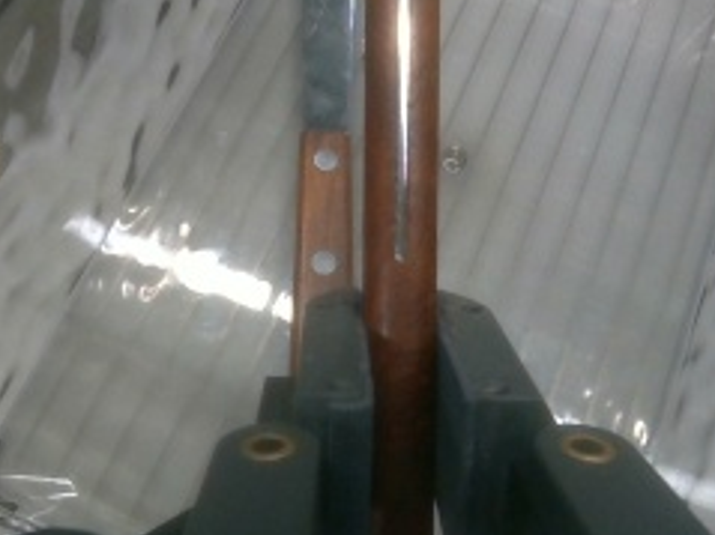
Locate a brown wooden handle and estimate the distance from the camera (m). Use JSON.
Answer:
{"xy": [402, 240], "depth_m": 0.089}

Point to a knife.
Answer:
(327, 118)

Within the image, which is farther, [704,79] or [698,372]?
[704,79]

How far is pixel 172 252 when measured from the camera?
6.63 inches

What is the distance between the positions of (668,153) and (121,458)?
0.17 m

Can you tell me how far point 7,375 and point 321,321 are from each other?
3.83 inches

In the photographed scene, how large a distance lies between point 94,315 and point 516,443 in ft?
0.40

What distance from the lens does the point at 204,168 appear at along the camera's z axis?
0.18m

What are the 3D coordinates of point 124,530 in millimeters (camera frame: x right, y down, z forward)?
(-54, 61, 147)

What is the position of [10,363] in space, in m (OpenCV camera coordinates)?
(-0.081, 0.022, 0.147)

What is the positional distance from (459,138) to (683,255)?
69 mm

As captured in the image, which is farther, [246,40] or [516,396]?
[246,40]

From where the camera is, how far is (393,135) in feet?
0.30

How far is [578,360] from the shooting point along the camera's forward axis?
17.0cm

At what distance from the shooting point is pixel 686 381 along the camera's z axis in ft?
0.54

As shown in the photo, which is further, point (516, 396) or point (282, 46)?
point (282, 46)

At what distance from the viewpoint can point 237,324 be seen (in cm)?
16.5

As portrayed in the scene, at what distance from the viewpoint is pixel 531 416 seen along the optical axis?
7.3 centimetres

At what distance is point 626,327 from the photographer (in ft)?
0.57
